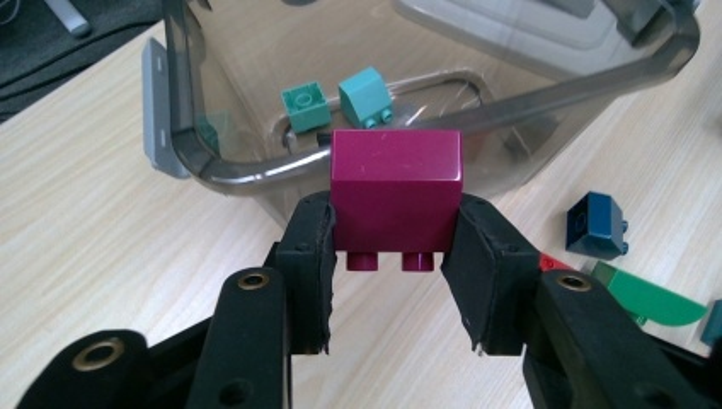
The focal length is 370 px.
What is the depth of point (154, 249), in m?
0.27
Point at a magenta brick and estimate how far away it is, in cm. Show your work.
Location: (395, 190)
Edge pixels: (331, 200), (460, 200)
Span in the image = 460 - 331 = 129 px
True span ~ 3.3 cm
Distance = focal length * true span / span in the image = 370 * 3.3 / 129 = 9.5 cm
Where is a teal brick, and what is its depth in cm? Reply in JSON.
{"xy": [370, 96], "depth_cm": 28.6}
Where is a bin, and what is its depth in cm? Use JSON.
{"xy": [212, 128], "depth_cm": 17.6}
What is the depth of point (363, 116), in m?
0.29
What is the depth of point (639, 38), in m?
0.18
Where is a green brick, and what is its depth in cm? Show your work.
Location: (303, 106)
Edge pixels: (288, 113), (325, 101)
Span in the image = sqrt((325 - 288)**2 + (113 - 101)**2) = 39 px
True span ~ 3.2 cm
Distance = focal length * true span / span in the image = 370 * 3.2 / 39 = 30.4 cm
